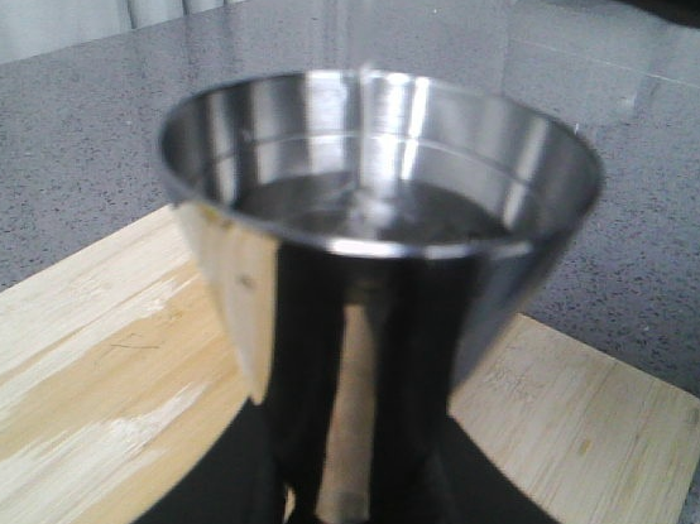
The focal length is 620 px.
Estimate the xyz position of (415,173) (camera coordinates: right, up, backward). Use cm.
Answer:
(1.0, 1.4, -9.5)

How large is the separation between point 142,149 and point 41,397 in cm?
23.2

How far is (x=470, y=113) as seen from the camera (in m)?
0.091

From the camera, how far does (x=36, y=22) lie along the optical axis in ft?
1.831

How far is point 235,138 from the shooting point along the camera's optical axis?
86 millimetres

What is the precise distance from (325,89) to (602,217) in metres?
0.340

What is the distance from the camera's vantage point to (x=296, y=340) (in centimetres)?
6.0

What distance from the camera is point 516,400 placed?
0.252 metres

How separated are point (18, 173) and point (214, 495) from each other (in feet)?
1.314

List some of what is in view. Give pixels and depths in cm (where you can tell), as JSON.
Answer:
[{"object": "wooden board", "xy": [54, 388], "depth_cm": 24.8}, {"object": "steel jigger", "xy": [375, 210], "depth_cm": 9.4}, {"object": "thin stream", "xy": [356, 33]}]

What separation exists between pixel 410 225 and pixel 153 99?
45.6cm

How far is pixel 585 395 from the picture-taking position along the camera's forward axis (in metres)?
0.255

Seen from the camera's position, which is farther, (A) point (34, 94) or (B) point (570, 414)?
(A) point (34, 94)

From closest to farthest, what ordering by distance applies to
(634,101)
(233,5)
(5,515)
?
(5,515)
(634,101)
(233,5)

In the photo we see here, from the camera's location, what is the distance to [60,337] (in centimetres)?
26.9

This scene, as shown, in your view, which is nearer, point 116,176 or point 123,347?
point 123,347

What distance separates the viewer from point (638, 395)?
0.843 feet

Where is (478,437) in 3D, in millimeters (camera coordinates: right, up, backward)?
(48, -66, -238)
